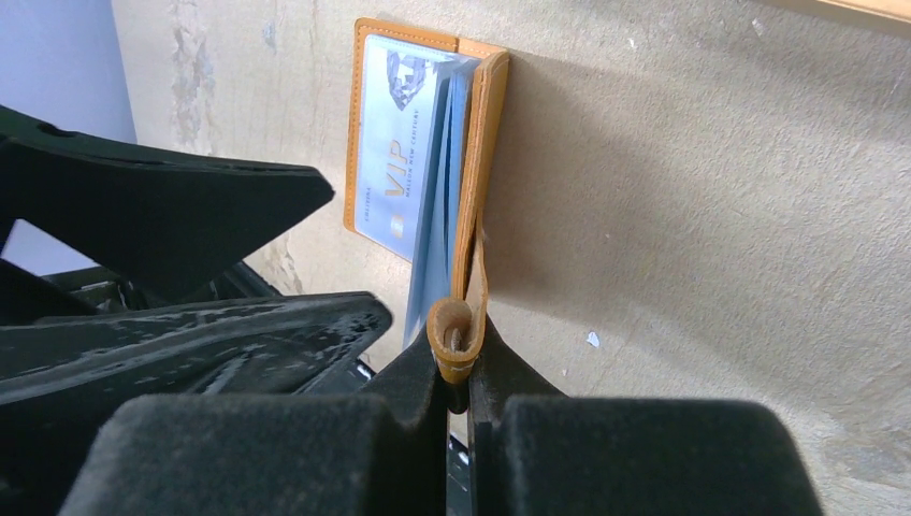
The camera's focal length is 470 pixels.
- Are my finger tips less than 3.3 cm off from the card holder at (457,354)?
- no
